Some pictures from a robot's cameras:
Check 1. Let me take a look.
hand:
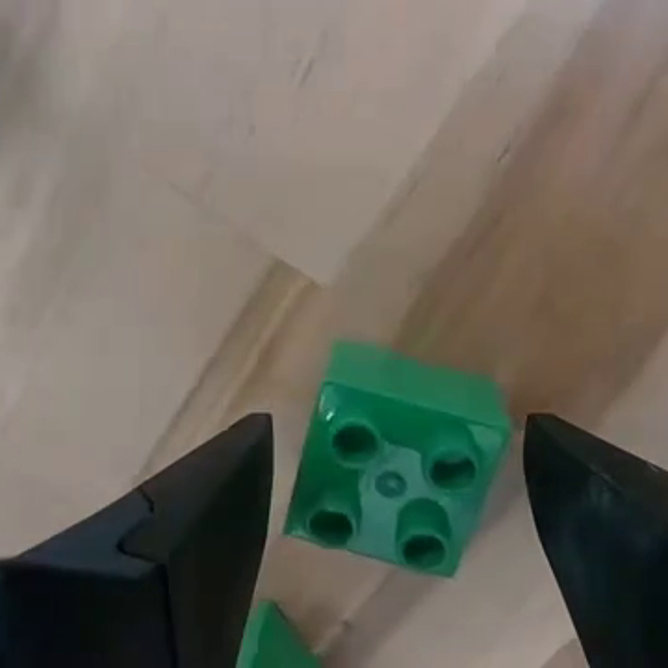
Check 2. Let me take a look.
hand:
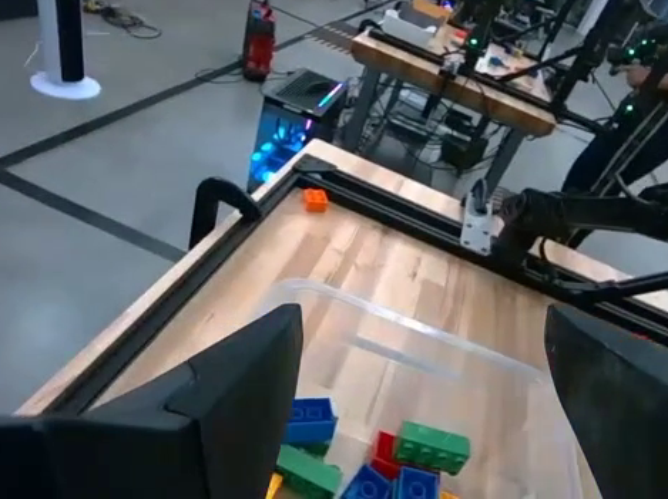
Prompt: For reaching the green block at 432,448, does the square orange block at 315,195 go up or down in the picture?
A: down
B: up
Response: A

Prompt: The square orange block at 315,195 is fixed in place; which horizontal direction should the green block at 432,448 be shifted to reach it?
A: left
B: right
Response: A

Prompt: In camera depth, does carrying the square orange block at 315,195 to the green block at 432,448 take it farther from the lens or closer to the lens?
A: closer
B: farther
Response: A

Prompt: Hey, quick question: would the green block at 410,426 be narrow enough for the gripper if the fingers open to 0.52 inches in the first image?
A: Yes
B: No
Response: B

